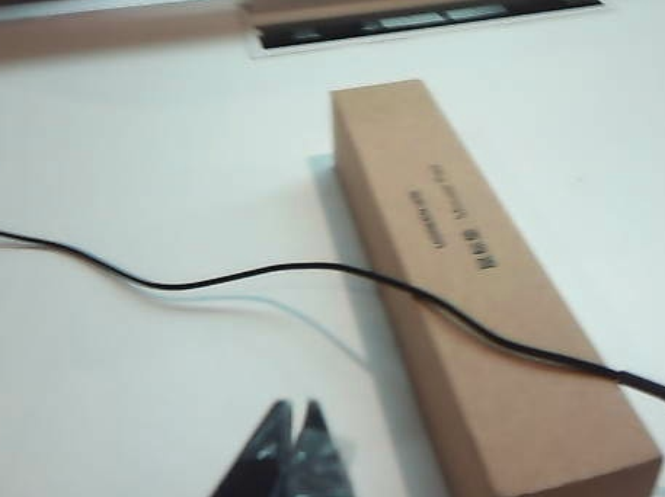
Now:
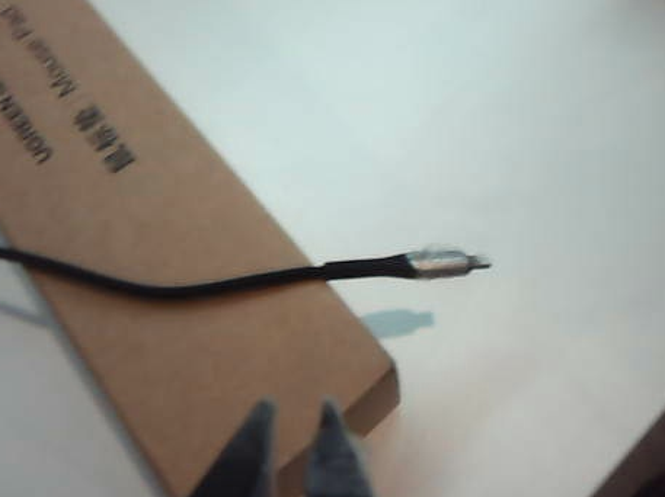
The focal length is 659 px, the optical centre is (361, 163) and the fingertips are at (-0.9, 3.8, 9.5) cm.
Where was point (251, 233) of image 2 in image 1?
[568, 333]
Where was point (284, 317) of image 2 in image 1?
[584, 393]
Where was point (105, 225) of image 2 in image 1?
[472, 294]
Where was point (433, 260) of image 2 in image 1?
out of view
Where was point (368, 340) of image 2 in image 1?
[645, 433]
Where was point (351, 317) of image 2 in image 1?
[634, 413]
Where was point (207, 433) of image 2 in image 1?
[514, 439]
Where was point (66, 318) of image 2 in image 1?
[434, 336]
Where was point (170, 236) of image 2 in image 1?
[513, 315]
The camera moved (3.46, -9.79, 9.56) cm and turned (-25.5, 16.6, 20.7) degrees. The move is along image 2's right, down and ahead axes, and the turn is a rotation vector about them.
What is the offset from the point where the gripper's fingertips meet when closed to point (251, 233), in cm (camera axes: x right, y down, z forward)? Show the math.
In image 1: (568, 333)
Lens distortion: small
With the camera's turn undone = (568, 333) rotated by (25.5, -16.6, -20.7) degrees = (364, -9)
Parallax in y = -9 - 233 = -242 px
Pixels from centre = -9 - 163 = -172 px
Depth = (focal length * move down - pixels from centre * move ahead) / parallax = (659 * (-9.79) - (-172) * 9.56) / (-242) = (-6451.61 - (-1644.32)) / (-242) = -4807.29 / (-242) = 19.9 cm
Right of the camera = (x - centre x) * depth / focal length = (251 - 361) * 19.9 / 659 = -3.3 cm
Down from the camera = (y - centre y) * depth / focal length = (233 - 163) * 19.9 / 659 = 2.1 cm
Offset = (right, down, depth) - fingertips = (-3.3, 2.1, 19.9) - (-0.9, 3.8, 9.5) = (-2.4, -1.7, 10.4) cm
Between the fingers? no
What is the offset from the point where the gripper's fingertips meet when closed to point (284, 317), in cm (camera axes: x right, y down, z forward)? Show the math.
In image 1: (584, 393)
Lens distortion: small
With the camera's turn undone = (584, 393) rotated by (25.5, -16.6, -20.7) degrees = (392, 39)
Parallax in y = 39 - 317 = -278 px
Pixels from centre = 39 - 163 = -124 px
Depth = (focal length * move down - pixels from centre * move ahead) / parallax = (659 * (-9.79) - (-124) * 9.56) / (-278) = (-6451.61 - (-1185.44)) / (-278) = -5266.17 / (-278) = 18.9 cm
Right of the camera = (x - centre x) * depth / focal length = (284 - 361) * 18.9 / 659 = -2.2 cm
Down from the camera = (y - centre y) * depth / focal length = (317 - 163) * 18.9 / 659 = 4.4 cm
Offset = (right, down, depth) - fingertips = (-2.2, 4.4, 18.9) - (-0.9, 3.8, 9.5) = (-1.3, 0.6, 9.4) cm
Between the fingers? no
